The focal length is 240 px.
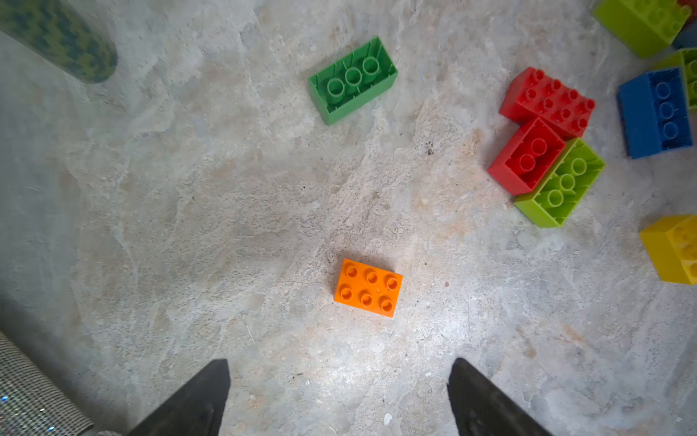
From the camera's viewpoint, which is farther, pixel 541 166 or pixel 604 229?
pixel 604 229

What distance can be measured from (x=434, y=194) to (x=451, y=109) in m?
0.072

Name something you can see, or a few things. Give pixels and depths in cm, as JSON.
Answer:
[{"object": "orange brick", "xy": [367, 287], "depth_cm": 18.4}]

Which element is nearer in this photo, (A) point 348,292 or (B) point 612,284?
(A) point 348,292

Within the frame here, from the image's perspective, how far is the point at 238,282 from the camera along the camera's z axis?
19.6 cm

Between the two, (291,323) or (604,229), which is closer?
(291,323)

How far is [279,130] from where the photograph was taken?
201mm

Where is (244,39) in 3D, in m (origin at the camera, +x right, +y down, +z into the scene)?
(-0.078, -0.146, 0.201)

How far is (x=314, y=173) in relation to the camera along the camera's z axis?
20.2 centimetres

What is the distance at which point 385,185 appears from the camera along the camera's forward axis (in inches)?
8.10

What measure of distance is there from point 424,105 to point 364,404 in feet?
0.783

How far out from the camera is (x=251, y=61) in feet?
0.660

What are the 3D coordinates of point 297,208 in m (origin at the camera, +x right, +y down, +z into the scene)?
(-0.034, -0.015, 0.200)

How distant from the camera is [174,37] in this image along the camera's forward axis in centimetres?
19.8

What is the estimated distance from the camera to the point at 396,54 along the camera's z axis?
0.686 ft

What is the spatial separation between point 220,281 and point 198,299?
0.022 m

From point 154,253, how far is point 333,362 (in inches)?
6.45

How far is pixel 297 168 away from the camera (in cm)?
20.1
